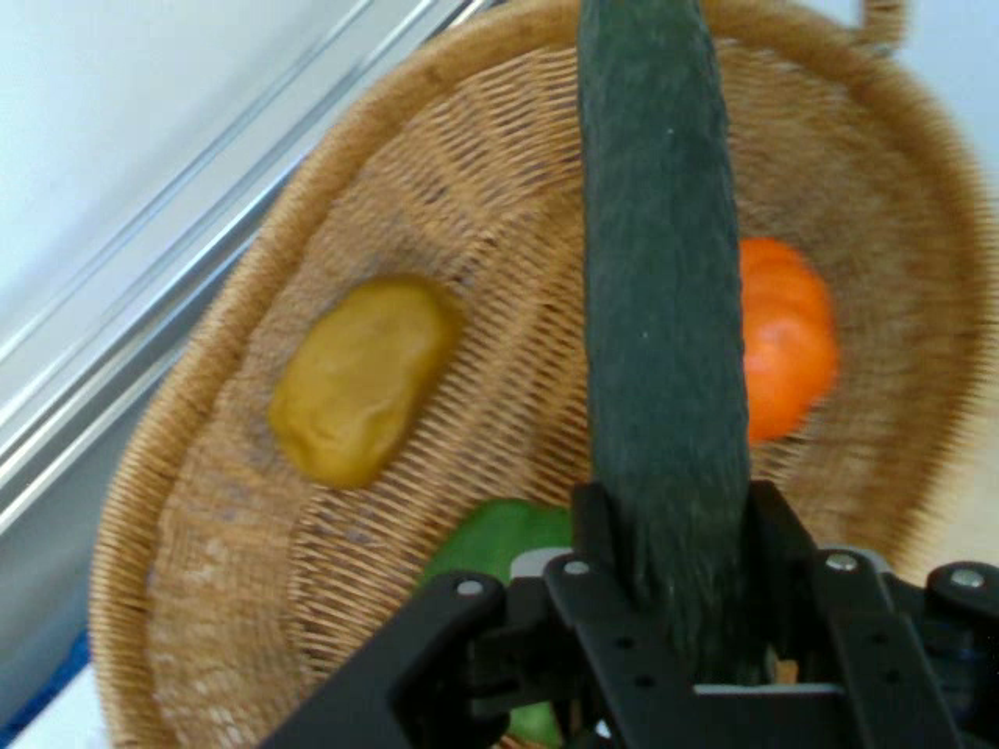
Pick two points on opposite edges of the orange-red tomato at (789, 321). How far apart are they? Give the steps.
Real size: about 6.7 cm
Edges: (788, 244), (792, 435)
Size in the image = sqrt((792 - 788)^2 + (435 - 244)^2) = 191 px
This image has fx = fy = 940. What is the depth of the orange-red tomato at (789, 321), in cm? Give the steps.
Depth = focal length * real size / size in the image = 940 * 6.7 / 191 = 33.0 cm
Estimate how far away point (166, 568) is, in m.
0.36
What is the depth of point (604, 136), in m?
0.18
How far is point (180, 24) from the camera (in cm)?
50.7
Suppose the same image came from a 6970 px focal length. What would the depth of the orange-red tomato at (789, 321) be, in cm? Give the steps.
Depth = focal length * real size / size in the image = 6970 * 6.7 / 191 = 244.5 cm
